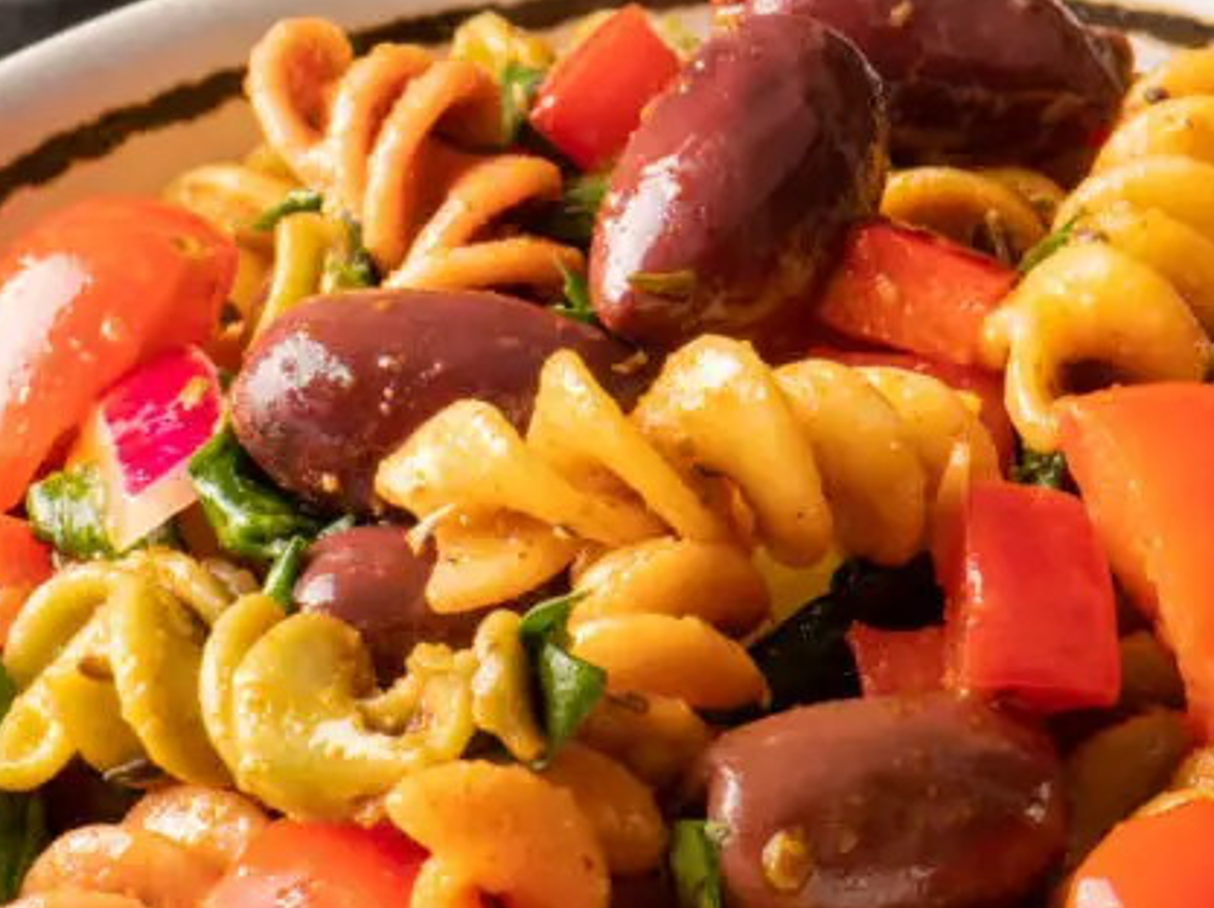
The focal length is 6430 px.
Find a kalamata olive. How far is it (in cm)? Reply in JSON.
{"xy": [938, 36], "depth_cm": 39.4}
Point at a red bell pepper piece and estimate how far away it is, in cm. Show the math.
Location: (1032, 603)
Edge pixels: (1005, 487), (1055, 708)
Apparent span = sqrt((1055 - 1005)**2 + (708 - 487)**2) = 227 px
True span ~ 1.3 cm
Distance = focal length * true span / apparent span = 6430 * 1.3 / 227 = 36.8 cm
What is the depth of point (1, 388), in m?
0.39
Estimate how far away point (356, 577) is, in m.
0.37
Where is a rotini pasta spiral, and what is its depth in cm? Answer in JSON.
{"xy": [1160, 234], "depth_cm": 38.0}
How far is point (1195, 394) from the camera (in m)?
0.37
